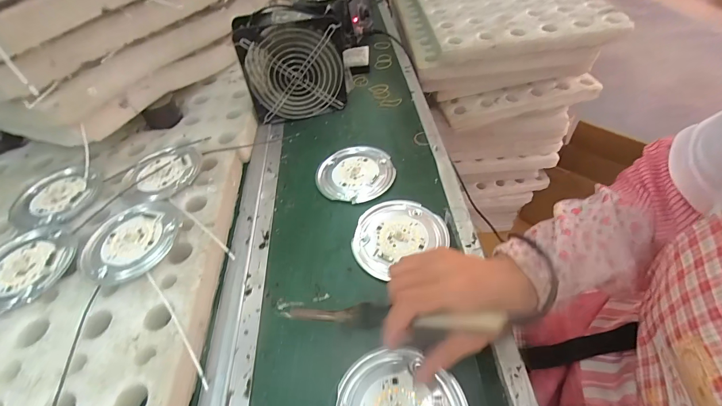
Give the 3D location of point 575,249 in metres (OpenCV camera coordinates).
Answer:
(0.180, 0.039, 0.272)

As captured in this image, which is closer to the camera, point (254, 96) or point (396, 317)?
point (396, 317)

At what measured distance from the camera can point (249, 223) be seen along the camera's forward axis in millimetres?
404

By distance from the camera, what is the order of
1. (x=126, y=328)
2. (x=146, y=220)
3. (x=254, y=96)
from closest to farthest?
(x=126, y=328)
(x=146, y=220)
(x=254, y=96)

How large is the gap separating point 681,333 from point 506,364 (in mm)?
119

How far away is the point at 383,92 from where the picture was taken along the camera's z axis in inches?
22.81

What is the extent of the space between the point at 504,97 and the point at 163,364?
2.601ft

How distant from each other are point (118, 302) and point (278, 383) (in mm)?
179

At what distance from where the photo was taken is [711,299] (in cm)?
18.6

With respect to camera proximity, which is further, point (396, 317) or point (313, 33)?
point (313, 33)

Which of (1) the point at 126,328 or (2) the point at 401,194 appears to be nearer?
(1) the point at 126,328

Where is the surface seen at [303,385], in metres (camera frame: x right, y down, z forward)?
(-0.050, 0.159, 0.281)

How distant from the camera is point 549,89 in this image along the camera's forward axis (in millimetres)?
764

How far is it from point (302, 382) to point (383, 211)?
0.201 meters

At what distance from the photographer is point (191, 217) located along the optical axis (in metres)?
0.378

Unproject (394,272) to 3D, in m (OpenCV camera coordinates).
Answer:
(0.028, 0.058, 0.271)

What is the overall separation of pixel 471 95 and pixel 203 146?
59.2cm

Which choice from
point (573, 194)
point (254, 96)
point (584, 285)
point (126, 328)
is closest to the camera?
point (584, 285)

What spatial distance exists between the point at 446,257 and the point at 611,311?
0.242 m

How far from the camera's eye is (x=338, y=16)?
0.647 m

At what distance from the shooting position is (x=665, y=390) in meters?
0.230

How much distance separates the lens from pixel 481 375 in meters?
0.270

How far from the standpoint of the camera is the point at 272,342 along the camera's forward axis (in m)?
0.308
